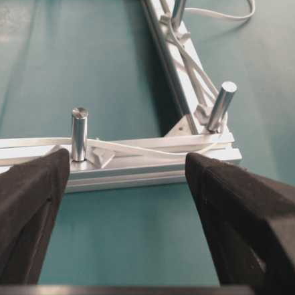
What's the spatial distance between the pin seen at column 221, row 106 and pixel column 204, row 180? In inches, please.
9.1 in
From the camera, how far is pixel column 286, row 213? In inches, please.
3.8 in
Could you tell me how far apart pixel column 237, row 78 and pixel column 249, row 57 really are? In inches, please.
1.8 in
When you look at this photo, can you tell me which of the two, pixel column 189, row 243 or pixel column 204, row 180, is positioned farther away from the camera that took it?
pixel column 189, row 243
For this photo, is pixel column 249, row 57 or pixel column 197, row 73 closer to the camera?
pixel column 197, row 73
